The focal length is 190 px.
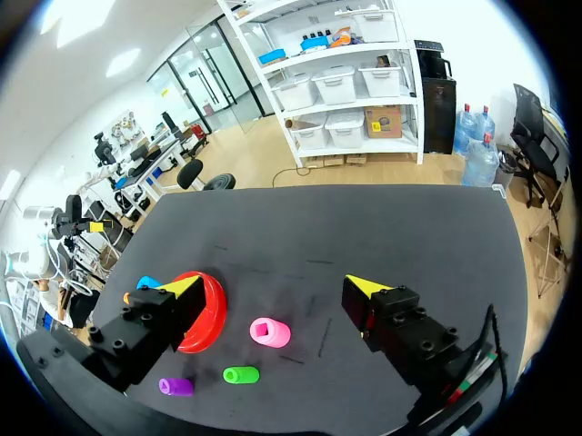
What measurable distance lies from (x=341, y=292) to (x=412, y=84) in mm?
1755

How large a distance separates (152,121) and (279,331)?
5.521 metres

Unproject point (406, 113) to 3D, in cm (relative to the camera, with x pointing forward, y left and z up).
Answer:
(134.9, -119.2, 93.5)

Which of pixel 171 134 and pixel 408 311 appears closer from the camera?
pixel 408 311

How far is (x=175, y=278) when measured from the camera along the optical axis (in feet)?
1.300

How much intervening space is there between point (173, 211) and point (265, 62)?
1.251 metres

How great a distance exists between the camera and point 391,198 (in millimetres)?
320

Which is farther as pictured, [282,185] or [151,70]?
[151,70]

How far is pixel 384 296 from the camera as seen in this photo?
6.8 centimetres

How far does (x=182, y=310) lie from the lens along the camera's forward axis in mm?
73

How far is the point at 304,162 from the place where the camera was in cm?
177.6

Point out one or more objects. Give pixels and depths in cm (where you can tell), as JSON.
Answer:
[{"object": "purple cylinder", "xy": [175, 388]}, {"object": "pink cylinder", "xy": [270, 333], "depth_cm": 19.8}, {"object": "green cylinder", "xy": [241, 374], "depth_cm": 17.3}]

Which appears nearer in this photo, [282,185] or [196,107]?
[282,185]

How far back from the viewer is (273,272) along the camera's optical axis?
31.9 centimetres

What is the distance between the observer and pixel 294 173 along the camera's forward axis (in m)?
1.807

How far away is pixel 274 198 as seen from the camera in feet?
1.481

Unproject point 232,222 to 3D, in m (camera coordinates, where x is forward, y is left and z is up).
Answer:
(0.451, 0.113, -0.027)

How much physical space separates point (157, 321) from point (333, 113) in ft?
5.780
